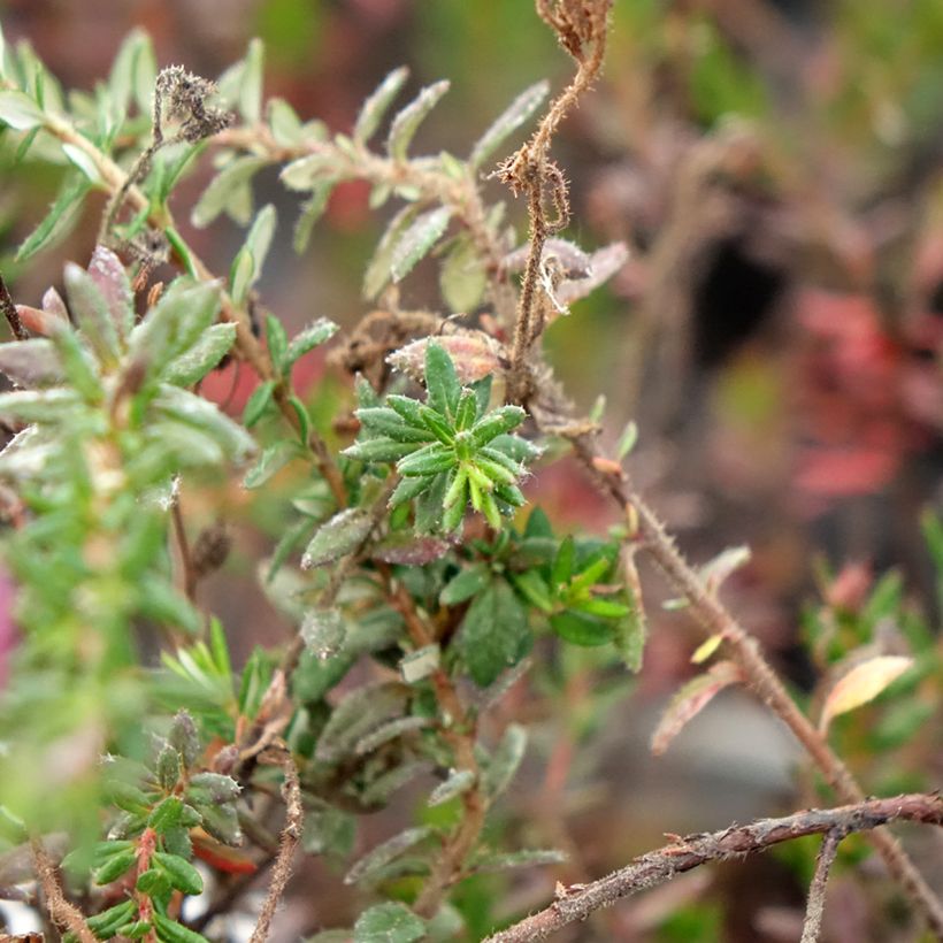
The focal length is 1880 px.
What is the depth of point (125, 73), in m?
0.185
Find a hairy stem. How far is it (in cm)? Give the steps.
Pixel: (459, 746)
Opposite edges: (383, 564), (435, 912)
Size in the image = √((435 - 383)² + (912 - 564)²) = 352 px
Actual size ≈ 3.3 cm
Depth = focal length × actual size / size in the image = 1880 × 3.3 / 352 = 17.6 cm
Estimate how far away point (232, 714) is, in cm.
17.4
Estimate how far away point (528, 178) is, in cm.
15.2
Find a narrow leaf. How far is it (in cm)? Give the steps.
Pixel: (863, 685)
Opposite edges: (819, 721), (911, 658)
Size in the image = √((911 - 819)² + (721 - 658)²) = 112 px
Actual size ≈ 1.1 cm
Depth = focal length × actual size / size in the image = 1880 × 1.1 / 112 = 18.5 cm
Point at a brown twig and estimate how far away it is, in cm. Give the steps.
Pixel: (206, 275)
Opposite edges: (47, 113), (344, 503)
Size in the image = √((344 - 47)² + (503 - 113)²) = 490 px
Actual size ≈ 4.4 cm
Depth = focal length × actual size / size in the image = 1880 × 4.4 / 490 = 16.9 cm
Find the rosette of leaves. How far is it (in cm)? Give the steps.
Pixel: (446, 447)
Opposite edges: (386, 399), (520, 505)
Size in the image = √((520 - 386)² + (505 - 399)²) = 171 px
Actual size ≈ 1.4 cm
Depth = focal length × actual size / size in the image = 1880 × 1.4 / 171 = 15.4 cm
